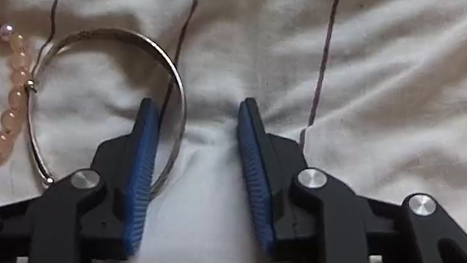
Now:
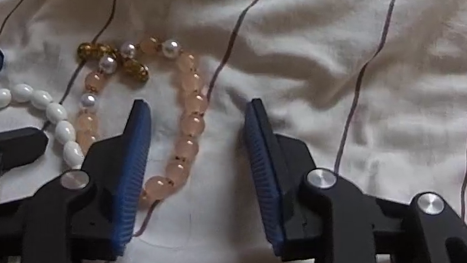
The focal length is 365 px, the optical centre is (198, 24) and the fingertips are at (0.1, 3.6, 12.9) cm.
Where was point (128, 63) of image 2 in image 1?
out of view
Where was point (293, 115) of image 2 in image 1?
[104, 86]
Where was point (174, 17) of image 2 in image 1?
[8, 4]
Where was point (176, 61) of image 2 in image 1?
[10, 43]
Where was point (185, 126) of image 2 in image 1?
[11, 100]
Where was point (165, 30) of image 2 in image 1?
[3, 17]
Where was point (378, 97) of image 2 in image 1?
[198, 63]
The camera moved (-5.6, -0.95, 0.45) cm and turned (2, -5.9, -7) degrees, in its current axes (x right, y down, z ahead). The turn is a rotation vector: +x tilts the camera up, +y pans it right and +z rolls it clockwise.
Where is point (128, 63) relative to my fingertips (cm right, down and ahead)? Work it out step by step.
Same point in image 1: out of view, so can't triangulate
Depth by eye: about 13.9 cm
Right of the camera = (x - centre x) * depth / focal length = (128 - 198) * 13.9 / 365 = -2.7 cm
Down from the camera = (y - centre y) * depth / focal length = (63 - 24) * 13.9 / 365 = 1.5 cm
From the fingertips = (right, down, depth) - fingertips = (-2.7, 1.5, 13.9) - (0.1, 3.6, 12.9) = (-2.8, -2.1, 1.0) cm
Would closing now pinch that exact spot? no
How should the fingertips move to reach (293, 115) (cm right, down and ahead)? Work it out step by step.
Same point in image 1: (104, 86)
Lens distortion: small
Without the rotation = (104, 86) rotated by (-2, 5.9, 7) degrees = (135, 88)
Disparity in x = 135 - 293 = -158 px
Pixels from centre = 135 - 198 = -63 px
Depth = (focal length * move right - pixels from centre * move ahead) / disparity = (365 * (-5.6) - (-63) * 0.45) / (-158) = (-2044 - (-28.35)) / (-158) = -2015.65 / (-158) = 12.8 cm
Right of the camera: about 3.4 cm
Down from the camera: about 3.3 cm
From the fingertips = (right, down, depth) - fingertips = (3.4, 3.3, 12.8) - (0.1, 3.6, 12.9) = (3.3, -0.3, -0.1) cm
Would closing now pinch that exact spot? maybe
